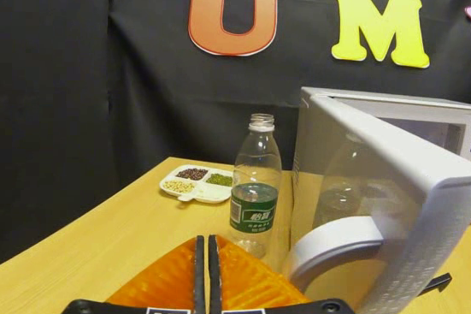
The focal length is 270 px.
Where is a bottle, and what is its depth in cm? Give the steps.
Position in the image: (256, 173)
Opposite edges: (233, 181), (279, 188)
Apparent span = √((279 - 233)² + (188 - 181)²) = 47 px
Real span ≈ 5.7 cm
Depth = focal length × real span / apparent span = 270 × 5.7 / 47 = 32.7 cm
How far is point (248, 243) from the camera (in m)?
0.32
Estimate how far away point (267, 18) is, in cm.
75.2
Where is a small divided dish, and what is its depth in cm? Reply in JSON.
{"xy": [185, 184], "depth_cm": 55.5}
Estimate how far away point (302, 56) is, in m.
0.75
